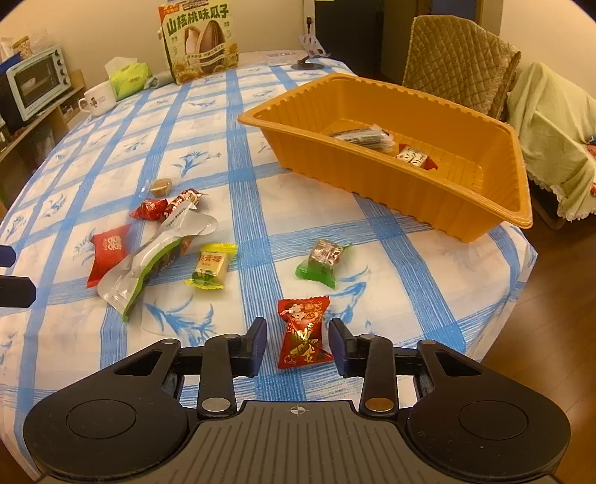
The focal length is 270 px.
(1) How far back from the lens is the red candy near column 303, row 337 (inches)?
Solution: about 6.3 in
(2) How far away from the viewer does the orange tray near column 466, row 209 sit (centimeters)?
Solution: about 18.6 cm
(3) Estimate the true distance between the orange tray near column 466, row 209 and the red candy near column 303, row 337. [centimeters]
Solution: about 15.5 cm
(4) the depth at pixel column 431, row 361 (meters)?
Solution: about 0.072 m
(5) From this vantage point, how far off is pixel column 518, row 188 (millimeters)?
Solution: about 174 mm
